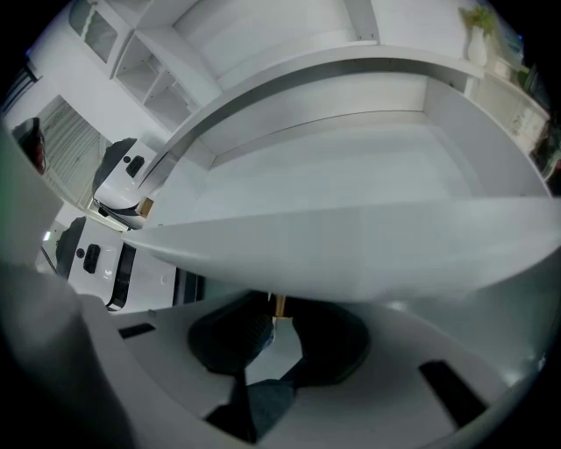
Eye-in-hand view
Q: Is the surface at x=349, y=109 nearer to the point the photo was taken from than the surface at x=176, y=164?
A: yes
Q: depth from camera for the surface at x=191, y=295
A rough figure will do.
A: 80 cm
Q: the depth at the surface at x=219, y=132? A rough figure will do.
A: 25 cm
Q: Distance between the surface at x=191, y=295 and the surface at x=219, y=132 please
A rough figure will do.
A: 107 cm
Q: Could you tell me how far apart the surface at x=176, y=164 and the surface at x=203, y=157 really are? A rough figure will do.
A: 7 cm
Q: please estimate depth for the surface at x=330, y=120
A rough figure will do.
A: 19 cm
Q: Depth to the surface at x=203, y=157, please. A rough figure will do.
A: 29 cm
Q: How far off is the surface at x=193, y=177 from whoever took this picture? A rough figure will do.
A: 28 cm
